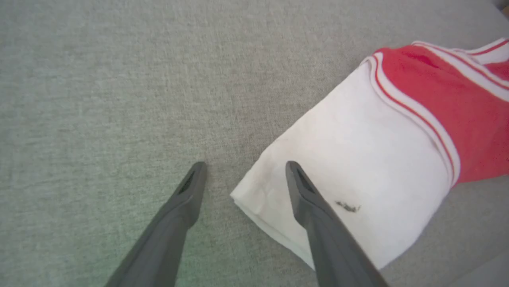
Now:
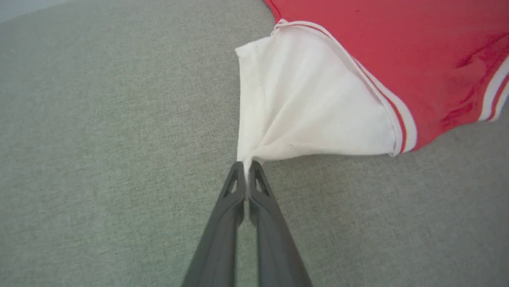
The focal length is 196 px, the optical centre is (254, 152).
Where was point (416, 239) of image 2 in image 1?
[242, 248]
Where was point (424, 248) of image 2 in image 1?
[250, 261]
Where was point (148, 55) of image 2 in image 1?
out of view
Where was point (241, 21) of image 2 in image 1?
out of view
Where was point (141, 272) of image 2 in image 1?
out of view
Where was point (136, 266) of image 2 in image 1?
out of view
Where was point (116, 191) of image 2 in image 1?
out of view
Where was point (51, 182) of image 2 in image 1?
out of view
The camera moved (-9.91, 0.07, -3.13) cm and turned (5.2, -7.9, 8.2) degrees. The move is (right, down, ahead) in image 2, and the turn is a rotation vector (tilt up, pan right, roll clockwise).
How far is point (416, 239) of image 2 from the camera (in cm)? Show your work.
In image 1: (242, 248)
Lens distortion: too large to triangulate
Depth by eye ≈ 13.4 cm
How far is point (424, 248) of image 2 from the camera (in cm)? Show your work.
In image 1: (250, 261)
Lens distortion: too large to triangulate
Depth by eye ≈ 13.3 cm
